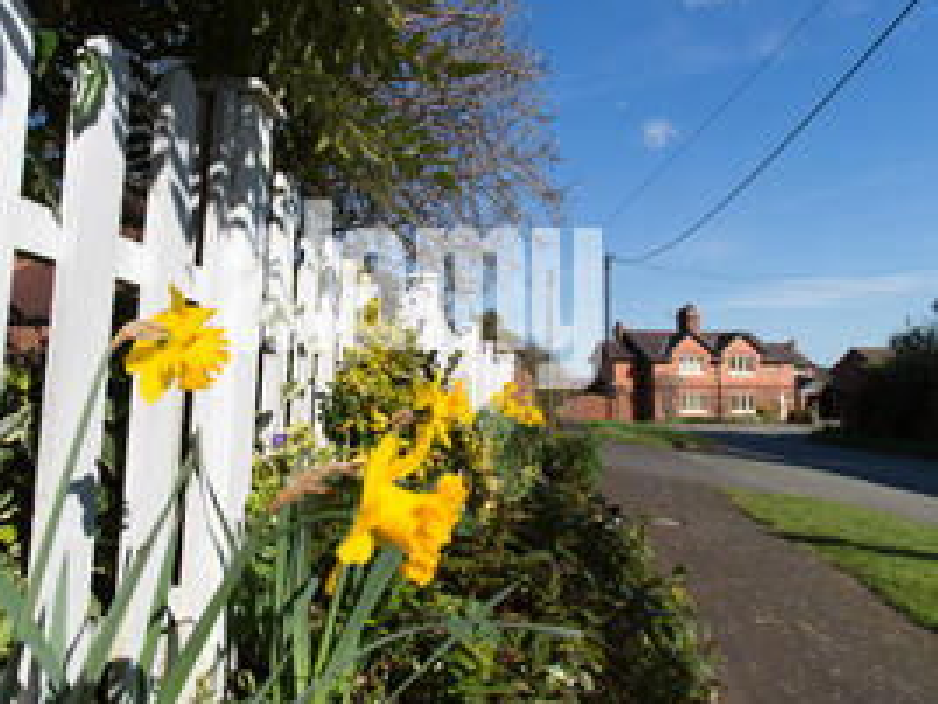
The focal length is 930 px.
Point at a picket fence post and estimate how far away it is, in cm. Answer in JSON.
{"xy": [152, 295], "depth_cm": 140.4}
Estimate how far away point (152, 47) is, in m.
1.57
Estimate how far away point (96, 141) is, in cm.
123.3
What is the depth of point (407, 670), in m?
1.58
